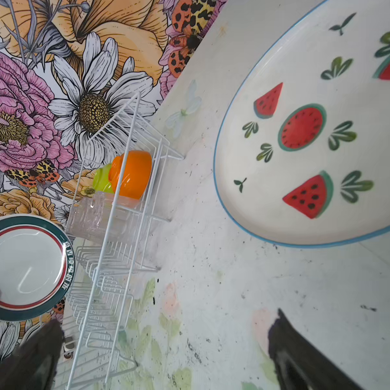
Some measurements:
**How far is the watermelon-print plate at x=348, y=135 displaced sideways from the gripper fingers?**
Maybe 13.9 centimetres to the right.

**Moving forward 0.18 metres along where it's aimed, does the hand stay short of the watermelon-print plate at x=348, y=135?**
No.

